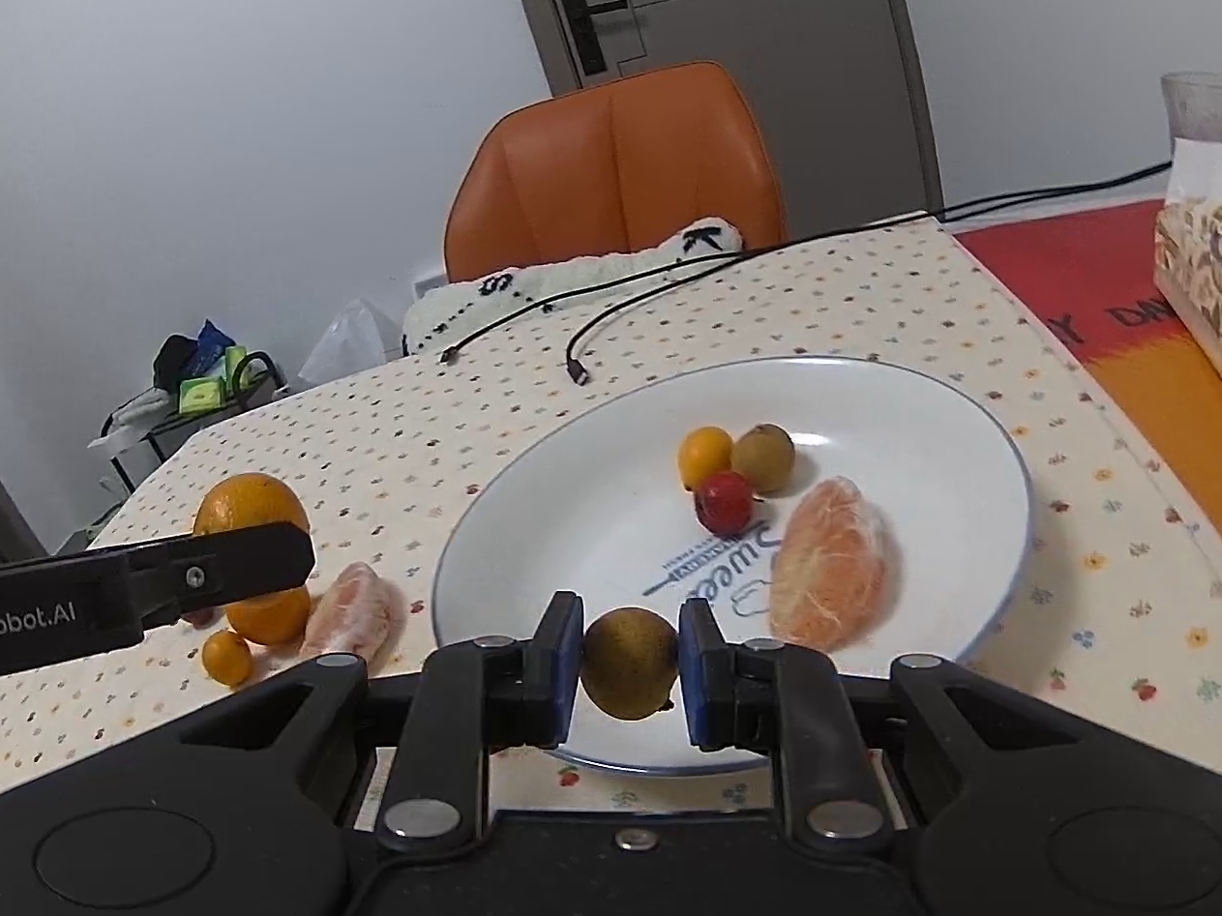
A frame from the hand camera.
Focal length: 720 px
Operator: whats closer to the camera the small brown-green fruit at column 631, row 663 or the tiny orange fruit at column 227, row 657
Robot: small brown-green fruit
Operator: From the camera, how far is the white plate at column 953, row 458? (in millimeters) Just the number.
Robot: 242
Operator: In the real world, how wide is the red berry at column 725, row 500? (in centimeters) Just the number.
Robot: 2
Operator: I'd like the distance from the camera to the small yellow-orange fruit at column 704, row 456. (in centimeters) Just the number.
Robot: 30
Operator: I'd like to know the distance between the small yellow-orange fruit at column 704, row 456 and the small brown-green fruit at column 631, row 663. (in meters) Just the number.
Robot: 0.18
